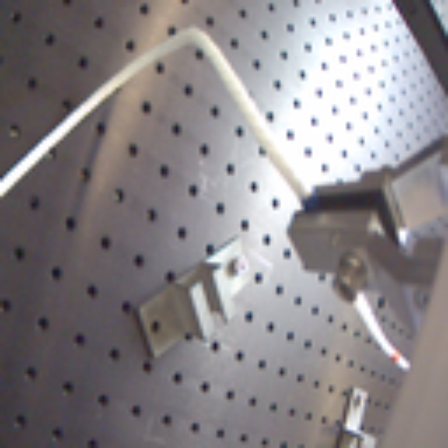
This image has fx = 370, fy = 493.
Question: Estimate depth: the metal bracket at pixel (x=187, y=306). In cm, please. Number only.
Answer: 24.0

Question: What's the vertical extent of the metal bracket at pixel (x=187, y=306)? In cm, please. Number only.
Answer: 2.9

